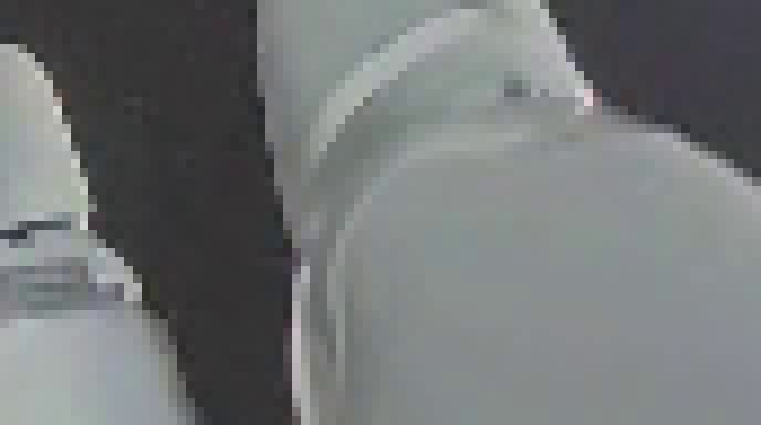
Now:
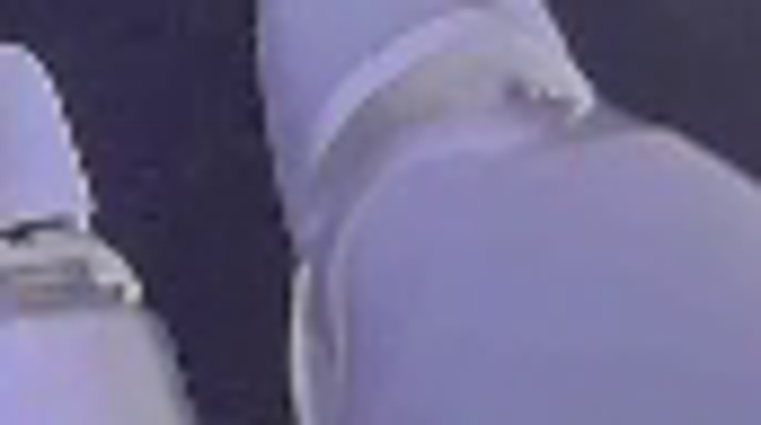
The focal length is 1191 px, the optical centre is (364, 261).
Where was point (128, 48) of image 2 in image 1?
[128, 45]
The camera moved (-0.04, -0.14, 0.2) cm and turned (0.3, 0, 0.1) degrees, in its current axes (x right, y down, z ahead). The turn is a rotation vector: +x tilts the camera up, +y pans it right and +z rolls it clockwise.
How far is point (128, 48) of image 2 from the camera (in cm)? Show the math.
Same point in image 1: (128, 45)
Lens distortion: too large to triangulate
Depth by eye ≈ 91.4 cm
